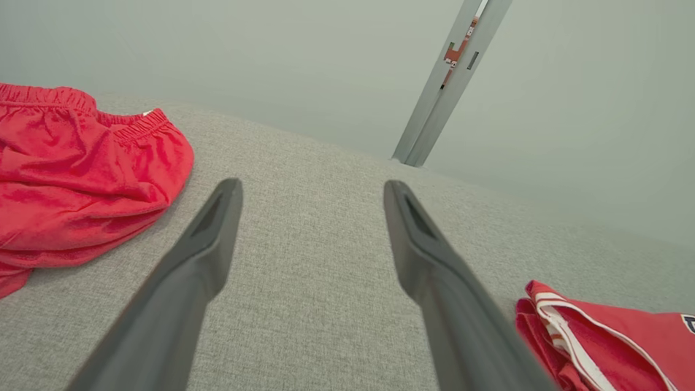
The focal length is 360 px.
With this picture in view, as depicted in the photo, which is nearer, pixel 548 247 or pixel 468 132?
pixel 548 247

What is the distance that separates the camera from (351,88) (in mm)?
712

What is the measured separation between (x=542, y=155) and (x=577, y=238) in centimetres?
39.5

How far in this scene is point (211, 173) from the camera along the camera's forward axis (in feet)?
1.013

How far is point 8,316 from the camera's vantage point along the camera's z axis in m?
0.164

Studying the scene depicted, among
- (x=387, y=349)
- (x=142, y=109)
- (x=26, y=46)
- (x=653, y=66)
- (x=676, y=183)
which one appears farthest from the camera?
(x=676, y=183)

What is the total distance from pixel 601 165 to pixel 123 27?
40.53 inches

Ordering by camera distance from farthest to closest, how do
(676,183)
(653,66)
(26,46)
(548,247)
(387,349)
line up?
1. (676,183)
2. (653,66)
3. (26,46)
4. (548,247)
5. (387,349)

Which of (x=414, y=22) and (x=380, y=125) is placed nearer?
(x=414, y=22)

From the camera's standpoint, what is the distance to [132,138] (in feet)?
0.905

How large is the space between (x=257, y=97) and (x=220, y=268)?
2.244ft

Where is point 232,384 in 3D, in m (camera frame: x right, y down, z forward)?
(-0.060, 0.098, 0.184)

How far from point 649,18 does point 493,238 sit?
0.606 meters

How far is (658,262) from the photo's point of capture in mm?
494

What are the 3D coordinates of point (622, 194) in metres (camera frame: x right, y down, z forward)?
(0.613, -0.004, 0.867)

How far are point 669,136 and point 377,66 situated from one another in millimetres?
632

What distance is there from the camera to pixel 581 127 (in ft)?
2.545

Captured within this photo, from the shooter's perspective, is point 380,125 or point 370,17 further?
point 380,125

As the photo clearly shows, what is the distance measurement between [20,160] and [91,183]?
4.1 centimetres

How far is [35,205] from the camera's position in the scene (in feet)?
0.602

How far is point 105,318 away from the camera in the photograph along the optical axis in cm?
18.2

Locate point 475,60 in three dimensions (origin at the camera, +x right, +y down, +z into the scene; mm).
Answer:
(243, -258, 699)

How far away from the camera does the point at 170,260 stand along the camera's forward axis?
0.073 meters
